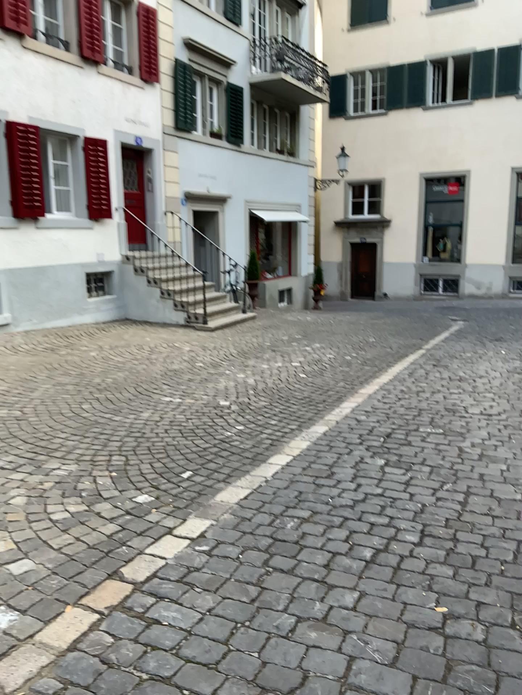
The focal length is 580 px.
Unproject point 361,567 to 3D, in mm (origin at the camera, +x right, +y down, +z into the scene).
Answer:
(416, 928, 2418)

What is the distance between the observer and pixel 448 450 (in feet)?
12.8

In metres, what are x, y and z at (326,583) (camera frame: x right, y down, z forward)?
(0.26, 0.95, 2.30)

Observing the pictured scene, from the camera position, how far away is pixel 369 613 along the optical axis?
2.11m

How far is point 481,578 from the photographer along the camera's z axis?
7.68 ft

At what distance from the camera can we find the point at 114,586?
7.50ft

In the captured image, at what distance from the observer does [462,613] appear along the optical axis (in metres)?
2.11

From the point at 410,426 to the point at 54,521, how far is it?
2752mm

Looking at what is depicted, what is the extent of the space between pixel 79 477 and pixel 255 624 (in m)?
1.66

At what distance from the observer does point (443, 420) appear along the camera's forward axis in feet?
15.1

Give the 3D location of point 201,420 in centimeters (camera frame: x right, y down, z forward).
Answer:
(-48, 60, 458)

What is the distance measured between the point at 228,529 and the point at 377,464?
126 cm

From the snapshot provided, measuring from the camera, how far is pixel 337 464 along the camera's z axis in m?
3.69

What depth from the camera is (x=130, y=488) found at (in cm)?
322

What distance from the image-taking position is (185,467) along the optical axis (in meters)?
3.59

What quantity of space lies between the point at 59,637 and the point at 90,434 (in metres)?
2.26

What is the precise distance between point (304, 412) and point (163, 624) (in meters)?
2.97
